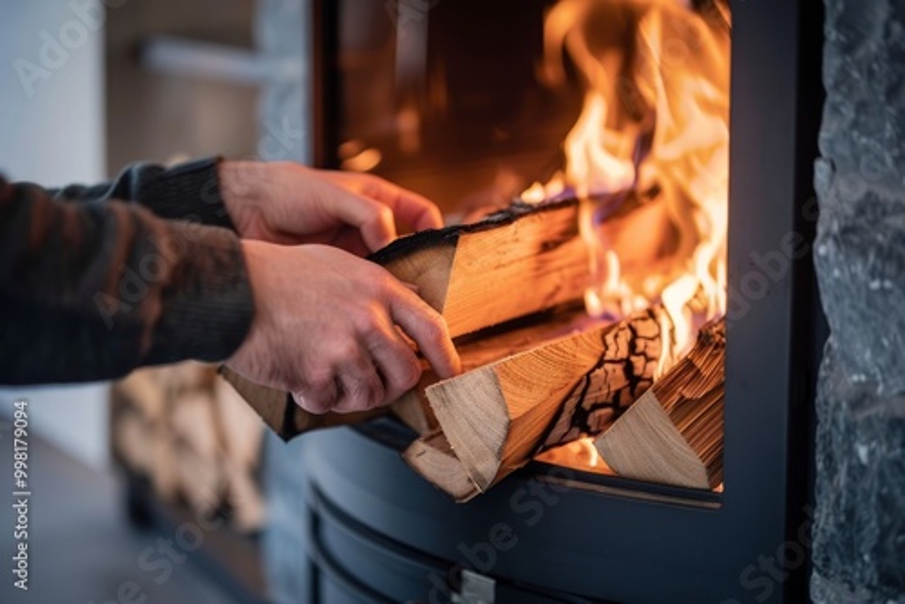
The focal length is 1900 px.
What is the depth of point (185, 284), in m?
1.221
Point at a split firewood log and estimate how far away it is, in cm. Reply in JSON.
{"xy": [540, 398], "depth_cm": 128.5}
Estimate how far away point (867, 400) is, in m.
1.191
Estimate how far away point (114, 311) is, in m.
1.198
